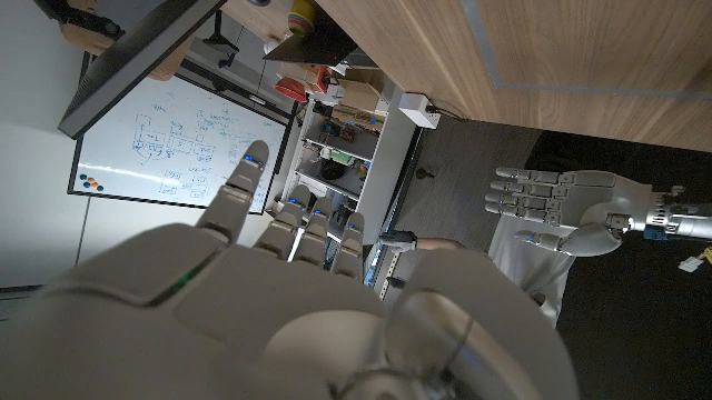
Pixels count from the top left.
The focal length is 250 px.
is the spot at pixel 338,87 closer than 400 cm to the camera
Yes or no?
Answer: Yes.
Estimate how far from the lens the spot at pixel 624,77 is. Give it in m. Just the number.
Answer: 0.36
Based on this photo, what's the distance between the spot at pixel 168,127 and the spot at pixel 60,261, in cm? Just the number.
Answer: 107
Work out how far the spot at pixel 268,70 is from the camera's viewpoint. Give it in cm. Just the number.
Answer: 208
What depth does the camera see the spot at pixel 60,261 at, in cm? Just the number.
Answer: 160
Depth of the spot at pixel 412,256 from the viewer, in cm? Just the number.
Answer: 209
